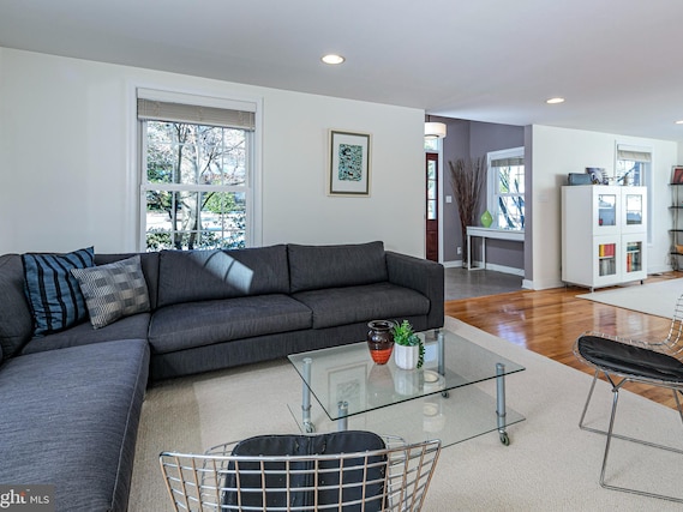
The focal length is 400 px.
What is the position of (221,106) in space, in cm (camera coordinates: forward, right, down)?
(345, -102, -128)

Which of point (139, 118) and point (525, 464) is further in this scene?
point (139, 118)

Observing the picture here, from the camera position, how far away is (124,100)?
10.4 feet

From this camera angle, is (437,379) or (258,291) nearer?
(437,379)

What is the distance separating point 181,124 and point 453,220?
17.2 feet

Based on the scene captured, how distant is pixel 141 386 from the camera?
1749 mm

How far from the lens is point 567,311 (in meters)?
4.21

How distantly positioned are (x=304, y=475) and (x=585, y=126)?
5873mm

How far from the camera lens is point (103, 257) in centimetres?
280

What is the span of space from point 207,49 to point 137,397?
7.63ft

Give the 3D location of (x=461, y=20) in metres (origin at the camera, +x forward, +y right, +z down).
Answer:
(2.32, 0.70, -1.38)

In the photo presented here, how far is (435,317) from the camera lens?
10.5 ft

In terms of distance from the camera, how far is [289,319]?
2.70 meters

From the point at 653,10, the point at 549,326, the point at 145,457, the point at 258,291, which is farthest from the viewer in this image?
the point at 549,326

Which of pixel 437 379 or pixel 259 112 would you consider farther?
pixel 259 112

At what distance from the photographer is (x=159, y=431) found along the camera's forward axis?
2024 millimetres

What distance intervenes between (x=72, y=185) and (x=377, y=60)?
2.46 meters

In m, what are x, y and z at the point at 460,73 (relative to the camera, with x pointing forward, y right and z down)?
(3.21, 0.97, -1.48)

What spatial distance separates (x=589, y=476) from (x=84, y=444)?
1849mm

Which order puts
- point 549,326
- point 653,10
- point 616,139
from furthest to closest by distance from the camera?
point 616,139 > point 549,326 > point 653,10

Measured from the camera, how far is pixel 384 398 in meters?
1.68

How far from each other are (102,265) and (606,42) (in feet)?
11.8

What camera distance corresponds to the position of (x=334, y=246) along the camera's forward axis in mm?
3510
